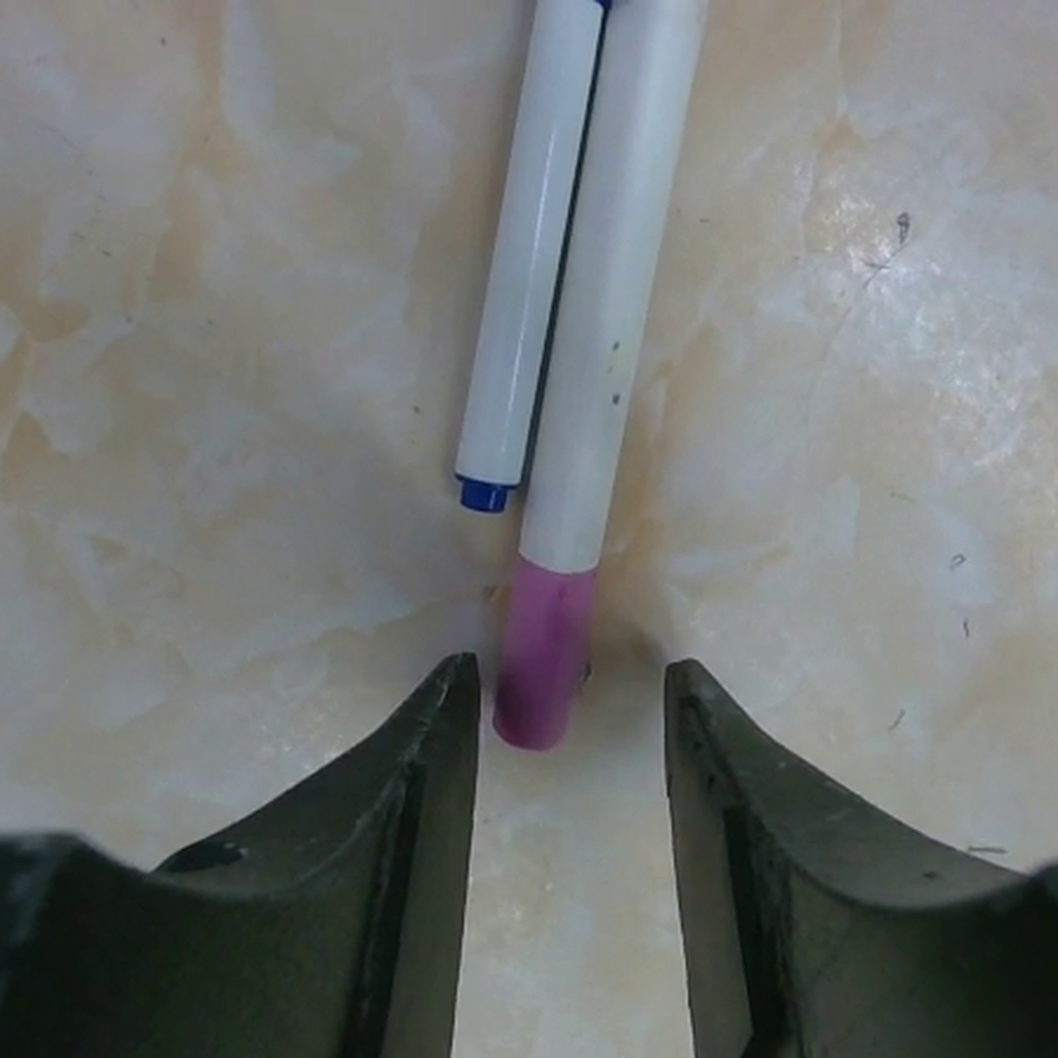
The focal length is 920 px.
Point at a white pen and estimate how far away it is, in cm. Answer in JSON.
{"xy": [649, 57], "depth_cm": 12.5}
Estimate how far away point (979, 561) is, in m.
0.15
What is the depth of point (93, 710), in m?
0.15
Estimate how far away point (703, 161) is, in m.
0.14
